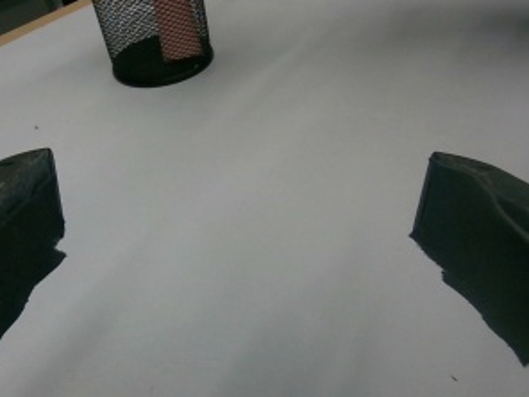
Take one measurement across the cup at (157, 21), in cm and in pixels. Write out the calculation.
Actual size ≈ 7.5 cm
Endpoints: (102, 30), (205, 14)
Size in pixels = √((205 − 102)² + (30 − 14)²) = 104 px
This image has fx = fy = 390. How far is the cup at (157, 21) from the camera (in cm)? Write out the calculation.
Distance from the camera = focal length × actual size / size in pixels = 390 × 7.5 / 104 = 28.1 cm
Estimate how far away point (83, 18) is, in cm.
44.0
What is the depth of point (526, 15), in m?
0.30
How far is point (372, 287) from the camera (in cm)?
14.8
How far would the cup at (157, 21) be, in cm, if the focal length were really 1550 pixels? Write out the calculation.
Distance from the camera = focal length × actual size / size in pixels = 1550 × 7.5 / 104 = 111.8 cm
